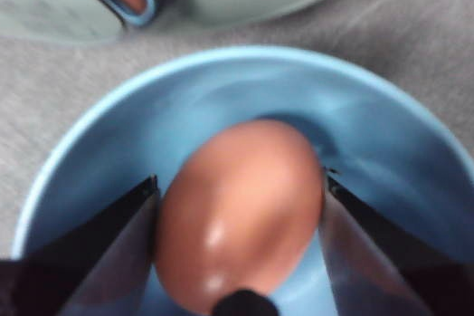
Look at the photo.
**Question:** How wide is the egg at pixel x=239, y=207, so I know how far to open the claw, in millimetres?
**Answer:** around 40 millimetres

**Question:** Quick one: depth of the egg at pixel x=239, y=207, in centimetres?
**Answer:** around 10.2 centimetres

